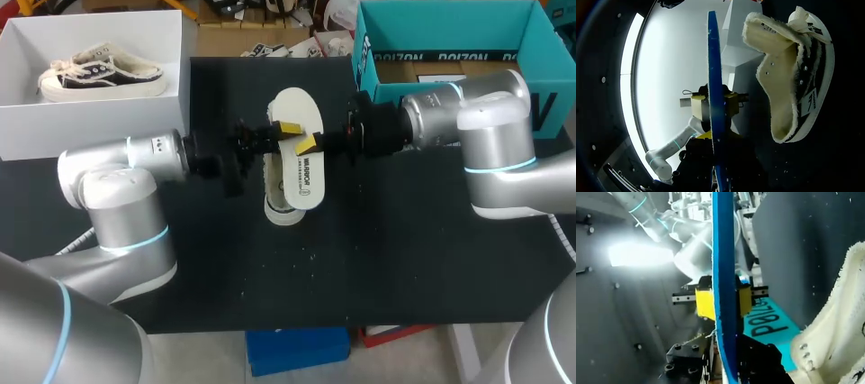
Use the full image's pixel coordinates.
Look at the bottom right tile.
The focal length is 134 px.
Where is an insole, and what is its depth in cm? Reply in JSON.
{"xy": [722, 258], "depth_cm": 6.6}
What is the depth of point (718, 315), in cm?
7.4
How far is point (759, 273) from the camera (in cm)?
134.5
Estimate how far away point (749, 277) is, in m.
1.345
